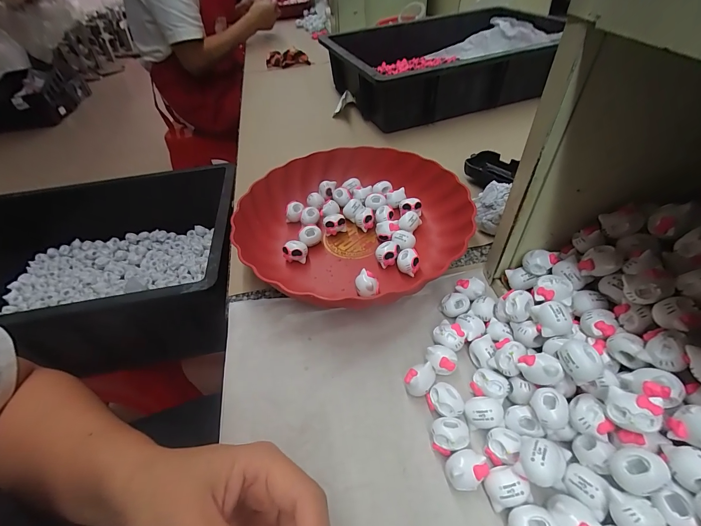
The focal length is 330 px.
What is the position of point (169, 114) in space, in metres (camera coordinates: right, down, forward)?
(-0.655, -0.538, 1.187)

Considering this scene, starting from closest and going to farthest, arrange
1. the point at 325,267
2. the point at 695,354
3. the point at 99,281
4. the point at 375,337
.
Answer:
the point at 695,354 → the point at 375,337 → the point at 325,267 → the point at 99,281

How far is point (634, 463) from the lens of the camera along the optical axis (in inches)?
7.08

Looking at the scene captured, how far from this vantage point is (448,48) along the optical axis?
2.591 feet

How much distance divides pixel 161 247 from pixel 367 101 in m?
0.54

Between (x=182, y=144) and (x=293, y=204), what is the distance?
3.337 ft

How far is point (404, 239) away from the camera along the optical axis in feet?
1.13

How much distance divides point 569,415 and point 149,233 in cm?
81.7

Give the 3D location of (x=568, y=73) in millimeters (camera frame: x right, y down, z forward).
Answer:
(126, -110, 190)

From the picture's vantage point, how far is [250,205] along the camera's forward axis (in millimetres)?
367

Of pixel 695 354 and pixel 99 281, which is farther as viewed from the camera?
pixel 99 281

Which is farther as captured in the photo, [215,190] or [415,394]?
[215,190]

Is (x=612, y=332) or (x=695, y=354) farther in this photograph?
(x=612, y=332)

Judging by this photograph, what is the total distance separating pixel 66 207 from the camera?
2.292ft

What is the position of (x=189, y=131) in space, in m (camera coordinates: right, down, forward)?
(-0.597, -0.488, 1.216)

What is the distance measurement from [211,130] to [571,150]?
1087 millimetres

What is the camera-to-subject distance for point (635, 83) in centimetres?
20.6

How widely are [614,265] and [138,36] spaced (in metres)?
1.25

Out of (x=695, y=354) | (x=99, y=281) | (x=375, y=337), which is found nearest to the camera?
(x=695, y=354)

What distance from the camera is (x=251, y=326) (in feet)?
1.00

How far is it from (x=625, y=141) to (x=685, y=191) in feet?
0.26

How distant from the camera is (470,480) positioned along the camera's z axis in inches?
8.02

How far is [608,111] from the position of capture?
0.21 meters
